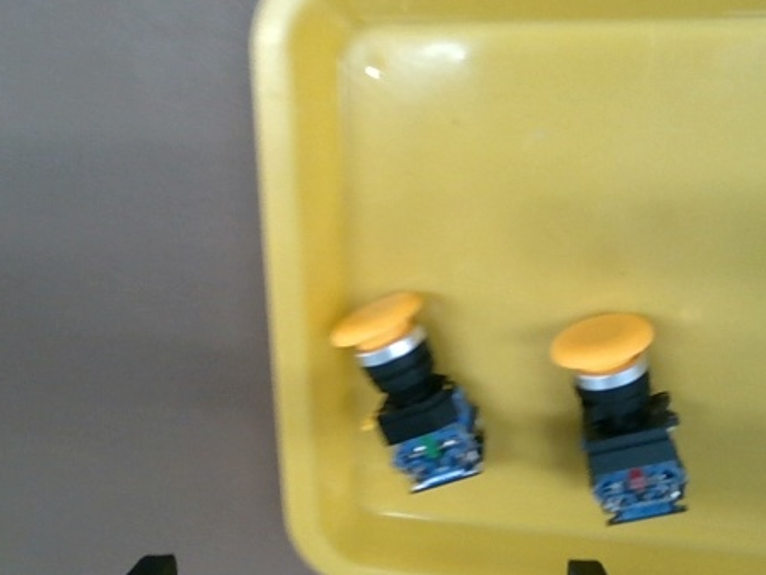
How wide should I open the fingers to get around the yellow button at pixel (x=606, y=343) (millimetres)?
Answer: 37
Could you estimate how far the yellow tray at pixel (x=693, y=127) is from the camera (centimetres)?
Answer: 24.4
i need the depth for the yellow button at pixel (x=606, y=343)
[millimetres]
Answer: 246
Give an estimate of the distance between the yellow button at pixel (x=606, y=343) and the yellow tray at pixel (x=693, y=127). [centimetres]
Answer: 8.7
